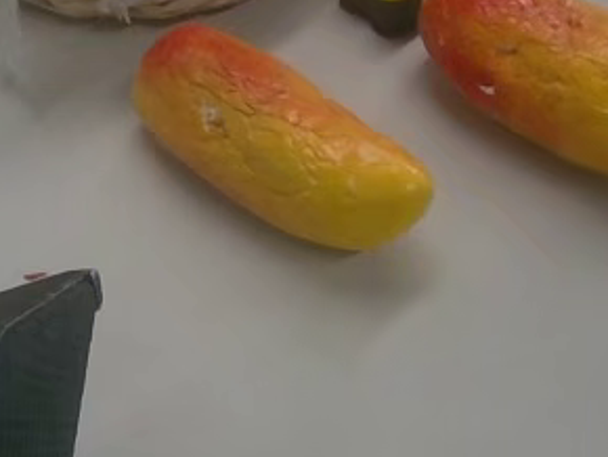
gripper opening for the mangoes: 1.7 in
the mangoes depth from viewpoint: 9.4 in
